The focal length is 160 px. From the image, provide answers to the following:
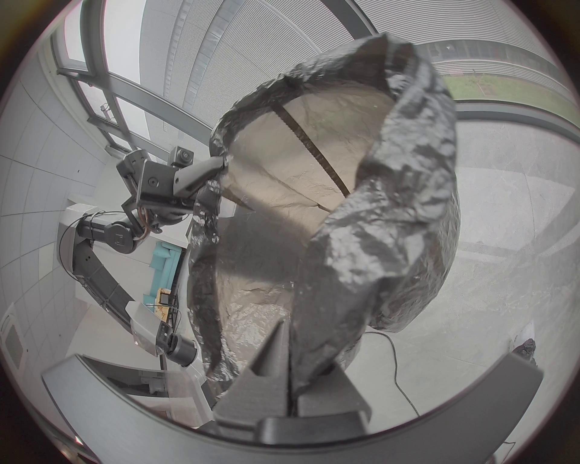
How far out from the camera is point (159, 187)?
13.5 cm

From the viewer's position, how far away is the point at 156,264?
112.33 inches

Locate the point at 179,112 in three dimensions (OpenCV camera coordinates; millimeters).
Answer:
(-1037, -1116, 1050)

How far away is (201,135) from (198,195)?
162.0 centimetres

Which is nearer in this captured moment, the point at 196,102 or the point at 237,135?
the point at 237,135

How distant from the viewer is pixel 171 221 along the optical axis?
0.624 feet

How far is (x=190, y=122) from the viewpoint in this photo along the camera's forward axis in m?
1.169

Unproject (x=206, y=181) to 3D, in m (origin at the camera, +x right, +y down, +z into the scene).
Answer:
(-0.081, -0.050, 0.137)

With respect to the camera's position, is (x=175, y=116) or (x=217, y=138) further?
(x=175, y=116)

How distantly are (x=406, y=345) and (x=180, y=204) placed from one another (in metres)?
0.646

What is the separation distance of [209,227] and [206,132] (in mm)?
1652

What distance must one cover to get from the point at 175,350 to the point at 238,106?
1.749 feet

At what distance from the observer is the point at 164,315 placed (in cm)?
214.8

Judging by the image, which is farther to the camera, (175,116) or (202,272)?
(175,116)

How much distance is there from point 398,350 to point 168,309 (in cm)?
338.1

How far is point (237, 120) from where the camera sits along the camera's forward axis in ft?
0.422

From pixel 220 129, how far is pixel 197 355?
531 mm

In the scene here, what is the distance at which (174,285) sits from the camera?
117.55 inches

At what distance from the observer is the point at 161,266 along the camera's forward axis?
9.583ft

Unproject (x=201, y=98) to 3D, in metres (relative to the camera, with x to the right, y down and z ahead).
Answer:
(-0.709, -1.073, 0.912)

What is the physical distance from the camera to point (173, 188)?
14.2 cm
